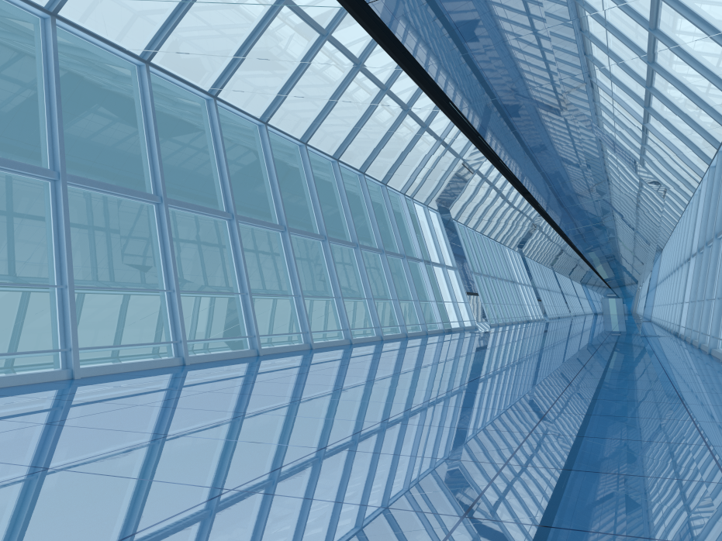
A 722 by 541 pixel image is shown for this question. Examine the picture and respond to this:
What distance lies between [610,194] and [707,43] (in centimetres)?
1129

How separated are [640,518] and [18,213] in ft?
173

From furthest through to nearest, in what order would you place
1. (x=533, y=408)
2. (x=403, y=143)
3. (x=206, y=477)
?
(x=403, y=143) > (x=533, y=408) > (x=206, y=477)

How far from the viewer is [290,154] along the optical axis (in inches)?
1578

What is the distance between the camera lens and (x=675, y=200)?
20636 millimetres

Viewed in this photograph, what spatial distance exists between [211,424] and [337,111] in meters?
7.34

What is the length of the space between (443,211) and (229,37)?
16814 mm

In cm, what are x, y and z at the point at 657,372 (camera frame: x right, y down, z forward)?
(372, 121, 901)

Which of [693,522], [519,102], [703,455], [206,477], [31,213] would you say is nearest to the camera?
[693,522]

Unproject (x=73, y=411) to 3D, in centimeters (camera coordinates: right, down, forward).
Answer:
(-212, 99, 539)

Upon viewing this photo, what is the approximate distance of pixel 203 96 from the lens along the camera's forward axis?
39.1 feet

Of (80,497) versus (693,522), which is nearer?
(693,522)

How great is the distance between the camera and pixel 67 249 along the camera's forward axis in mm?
7884

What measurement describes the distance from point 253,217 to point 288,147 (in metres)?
4.84

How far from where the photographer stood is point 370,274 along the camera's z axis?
3584cm

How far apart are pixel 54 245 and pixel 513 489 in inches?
250

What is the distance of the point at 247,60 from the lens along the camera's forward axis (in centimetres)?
891

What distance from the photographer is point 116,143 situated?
153 ft

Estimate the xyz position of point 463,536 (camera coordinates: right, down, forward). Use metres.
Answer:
(0.35, 0.87, 2.65)

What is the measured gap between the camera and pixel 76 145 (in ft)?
157

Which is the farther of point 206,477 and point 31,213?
point 31,213

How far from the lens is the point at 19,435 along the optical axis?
174 inches

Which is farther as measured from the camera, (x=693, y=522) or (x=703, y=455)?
(x=703, y=455)
